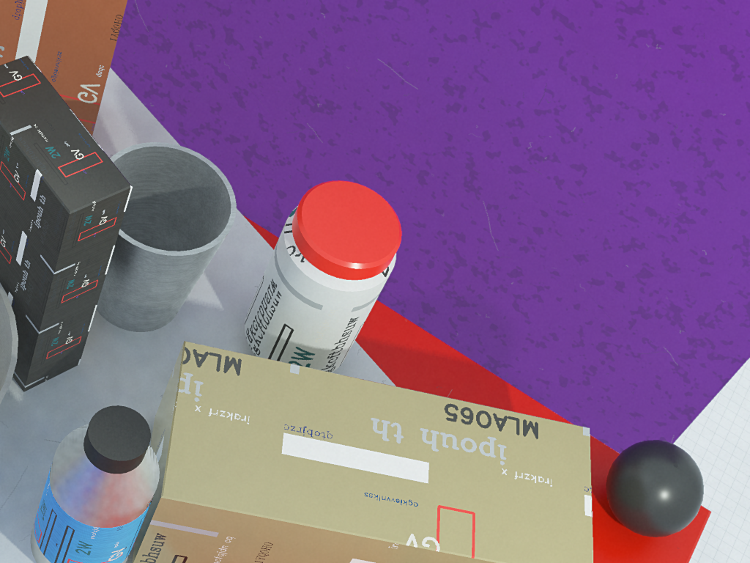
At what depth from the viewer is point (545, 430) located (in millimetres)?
912

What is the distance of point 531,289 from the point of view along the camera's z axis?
135.8 cm

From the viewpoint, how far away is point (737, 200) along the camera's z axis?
1199 millimetres

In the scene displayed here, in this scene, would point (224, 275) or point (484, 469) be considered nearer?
point (484, 469)

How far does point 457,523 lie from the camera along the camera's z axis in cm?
86.1

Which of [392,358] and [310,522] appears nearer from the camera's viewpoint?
[310,522]

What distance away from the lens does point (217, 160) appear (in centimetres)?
143.4

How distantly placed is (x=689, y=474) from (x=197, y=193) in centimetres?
32.4

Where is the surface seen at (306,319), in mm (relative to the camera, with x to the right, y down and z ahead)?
(-38, 21, 928)

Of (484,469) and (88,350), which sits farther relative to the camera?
(88,350)

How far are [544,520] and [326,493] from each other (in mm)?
119

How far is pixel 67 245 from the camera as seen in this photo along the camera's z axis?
81.8cm

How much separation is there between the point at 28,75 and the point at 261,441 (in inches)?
8.59

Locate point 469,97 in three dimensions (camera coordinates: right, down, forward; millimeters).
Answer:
(71, -138, 1254)

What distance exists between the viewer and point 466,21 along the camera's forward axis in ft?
3.960

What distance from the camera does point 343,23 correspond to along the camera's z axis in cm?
126.4

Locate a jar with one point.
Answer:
[324,276]

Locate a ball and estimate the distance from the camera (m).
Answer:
(655, 488), 0.953 m

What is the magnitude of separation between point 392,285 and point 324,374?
1.805ft
